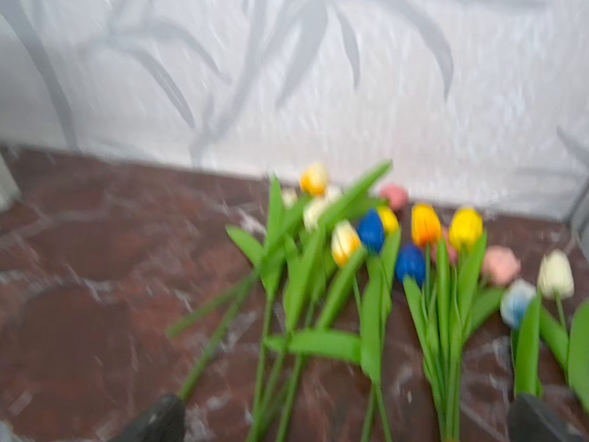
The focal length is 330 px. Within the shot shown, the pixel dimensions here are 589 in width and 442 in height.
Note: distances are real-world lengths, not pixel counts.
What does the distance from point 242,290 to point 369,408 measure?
15.2 cm

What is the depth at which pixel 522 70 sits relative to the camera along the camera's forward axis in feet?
1.278

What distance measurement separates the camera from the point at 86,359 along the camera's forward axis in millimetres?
296

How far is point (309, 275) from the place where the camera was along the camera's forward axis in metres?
0.326

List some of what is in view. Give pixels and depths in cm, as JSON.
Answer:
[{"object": "flowers", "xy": [374, 279], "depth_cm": 32.3}]

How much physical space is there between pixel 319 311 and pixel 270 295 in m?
0.050

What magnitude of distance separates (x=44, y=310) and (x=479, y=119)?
536 millimetres

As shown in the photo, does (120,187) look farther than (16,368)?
Yes

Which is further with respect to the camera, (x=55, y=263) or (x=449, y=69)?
(x=449, y=69)

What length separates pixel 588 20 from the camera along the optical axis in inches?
13.52

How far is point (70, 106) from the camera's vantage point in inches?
22.16

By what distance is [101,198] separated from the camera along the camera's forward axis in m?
0.459

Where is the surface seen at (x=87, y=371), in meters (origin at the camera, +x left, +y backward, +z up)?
(0.159, -0.288, -0.111)

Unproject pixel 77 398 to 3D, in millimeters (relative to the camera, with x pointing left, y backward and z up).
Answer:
(157, -272, -123)

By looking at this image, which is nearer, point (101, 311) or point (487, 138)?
point (101, 311)

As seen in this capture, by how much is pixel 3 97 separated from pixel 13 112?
0.071ft

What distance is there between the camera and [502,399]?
251mm

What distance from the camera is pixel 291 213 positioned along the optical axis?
15.37 inches
